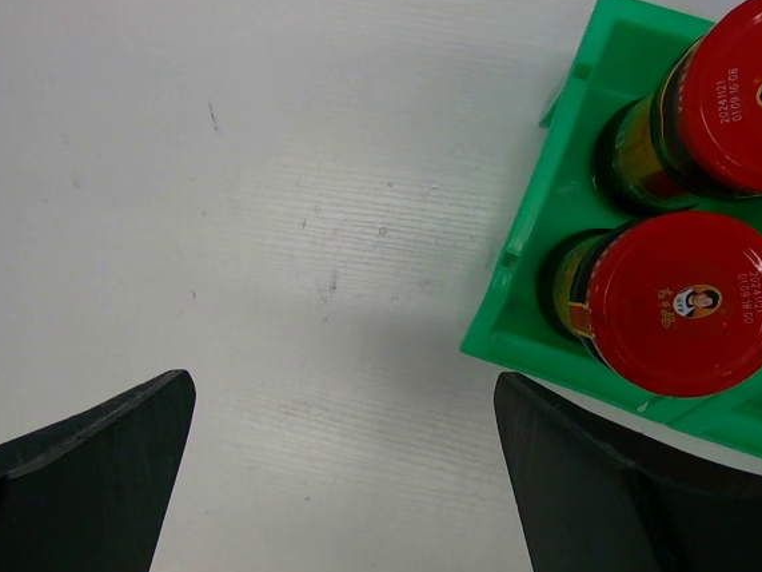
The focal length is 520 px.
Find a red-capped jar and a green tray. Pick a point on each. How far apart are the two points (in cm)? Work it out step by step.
Red-capped jar: at (678, 300), depth ≈ 18.0 cm
Green tray: at (633, 39), depth ≈ 23.9 cm
Offset in the image plane ≈ 12.4 cm
Depth offset = 23.9 - 18.0 = 5.9 cm
Distance = √(offset in the image plane² + depth offset²) = √(12.4² + 5.9²) = 13.7 cm
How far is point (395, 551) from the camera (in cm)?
34.9
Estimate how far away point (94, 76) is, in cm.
34.6
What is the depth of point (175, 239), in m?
0.349
